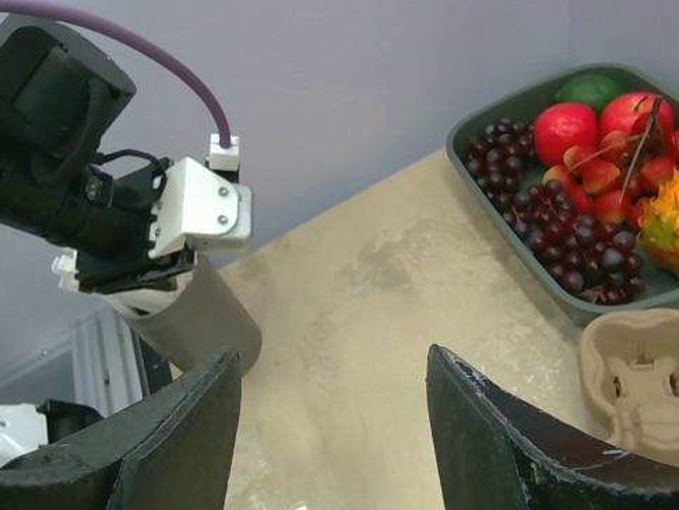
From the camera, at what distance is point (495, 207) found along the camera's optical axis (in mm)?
643

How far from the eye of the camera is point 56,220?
341mm

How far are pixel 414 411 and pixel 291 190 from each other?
0.370 m

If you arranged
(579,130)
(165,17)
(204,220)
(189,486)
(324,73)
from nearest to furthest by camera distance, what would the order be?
(189,486)
(204,220)
(165,17)
(579,130)
(324,73)

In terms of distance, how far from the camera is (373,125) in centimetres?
77.3

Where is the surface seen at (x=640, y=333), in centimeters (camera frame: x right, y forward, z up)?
(26.1, 47.2, -6.8)

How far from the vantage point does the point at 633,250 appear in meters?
0.524

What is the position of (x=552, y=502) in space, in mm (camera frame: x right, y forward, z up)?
(24, 61, -28)

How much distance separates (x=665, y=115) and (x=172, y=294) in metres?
0.566

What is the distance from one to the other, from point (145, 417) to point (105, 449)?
1.5 centimetres

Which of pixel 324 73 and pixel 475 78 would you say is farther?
pixel 475 78

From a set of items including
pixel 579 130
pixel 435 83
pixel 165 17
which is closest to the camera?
pixel 165 17

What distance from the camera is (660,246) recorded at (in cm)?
51.0

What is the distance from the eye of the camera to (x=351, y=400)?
0.584m

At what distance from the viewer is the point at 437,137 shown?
829mm

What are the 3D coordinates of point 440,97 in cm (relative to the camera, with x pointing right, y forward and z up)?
(14.2, 78.7, 22.1)

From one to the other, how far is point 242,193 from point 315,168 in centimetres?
42.5

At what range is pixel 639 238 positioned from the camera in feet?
1.799

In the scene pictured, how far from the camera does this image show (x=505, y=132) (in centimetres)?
69.9

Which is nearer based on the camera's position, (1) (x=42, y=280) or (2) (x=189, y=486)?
(2) (x=189, y=486)

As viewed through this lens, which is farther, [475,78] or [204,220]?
[475,78]

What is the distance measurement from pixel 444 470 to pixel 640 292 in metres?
0.496

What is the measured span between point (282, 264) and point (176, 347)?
0.693 feet
